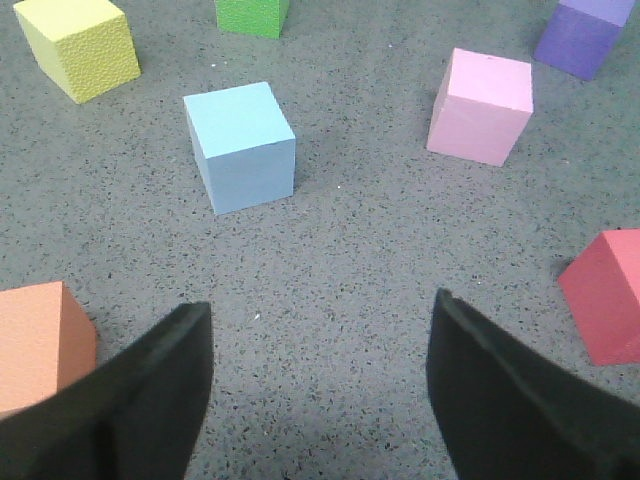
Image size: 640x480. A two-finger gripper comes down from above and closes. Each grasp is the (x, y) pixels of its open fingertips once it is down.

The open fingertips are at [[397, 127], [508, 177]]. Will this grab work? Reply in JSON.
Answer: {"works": false, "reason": "misses"}

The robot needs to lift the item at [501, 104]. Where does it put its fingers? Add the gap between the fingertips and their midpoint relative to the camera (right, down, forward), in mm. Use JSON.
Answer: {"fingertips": [[431, 84], [522, 144]], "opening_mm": 90, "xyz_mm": [123, -84, 395]}

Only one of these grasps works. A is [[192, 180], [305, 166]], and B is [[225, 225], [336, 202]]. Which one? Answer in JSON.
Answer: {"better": "A", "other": "misses"}

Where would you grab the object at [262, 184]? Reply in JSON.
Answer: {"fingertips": [[183, 131], [300, 167]]}

